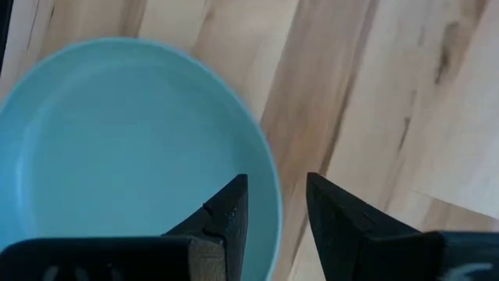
lateral gap from the jaws to the smooth matte top plate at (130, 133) (meters) = 0.088 to the left
gripper advance needed to reach the smooth matte top plate (meters) = 0.053
